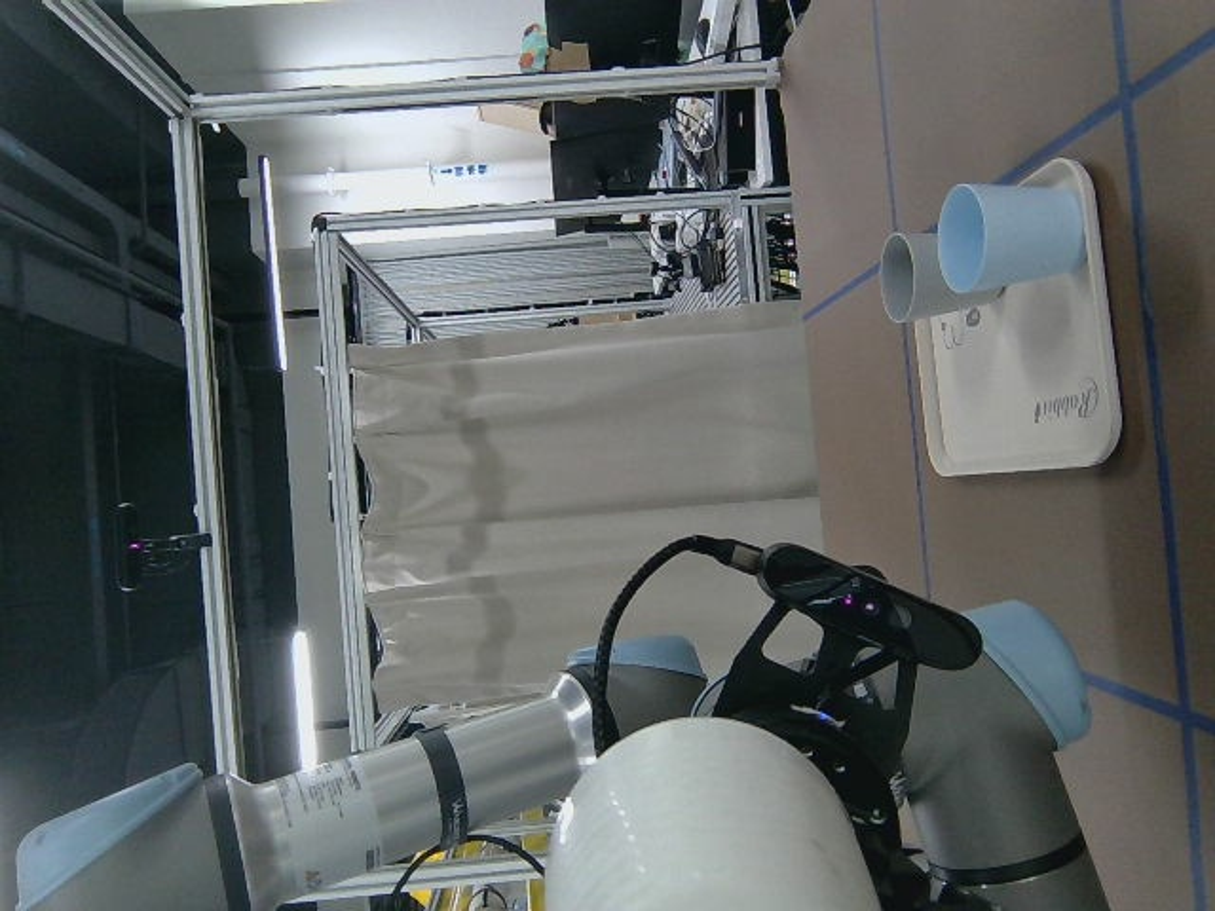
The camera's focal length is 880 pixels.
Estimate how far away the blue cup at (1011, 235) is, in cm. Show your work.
True size ≈ 6.6 cm
Endpoints: (1011, 186), (1011, 283)
Size in the image = 283 − 186 = 97 px
Depth = focal length × true size ÷ size in the image = 880 × 6.6 ÷ 97 = 59.9 cm
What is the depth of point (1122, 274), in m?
0.58
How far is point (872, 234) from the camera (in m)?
1.03
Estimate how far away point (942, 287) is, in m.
0.71
